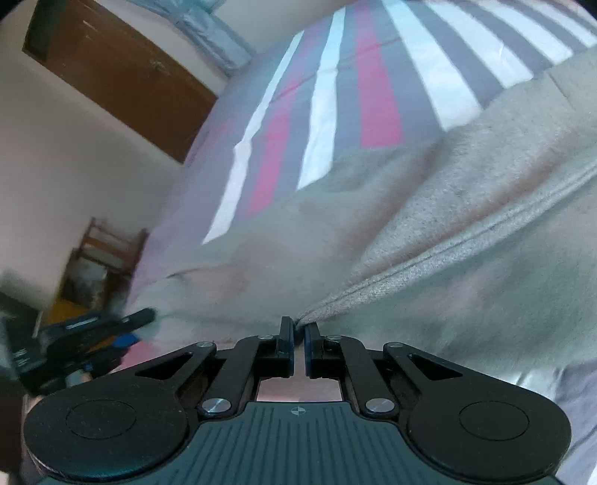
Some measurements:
<question>The striped bed cover @ (335, 93) vs pixel (158, 156): is the first one nearer the camera?</question>
<answer>yes</answer>
<question>The wooden chair @ (108, 257) is how far from the camera? (in m) A rough figure will do. Answer in a sentence.</question>
<answer>It's roughly 1.8 m from the lens.</answer>
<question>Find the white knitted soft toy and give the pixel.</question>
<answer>The camera can't see the white knitted soft toy from here.</answer>
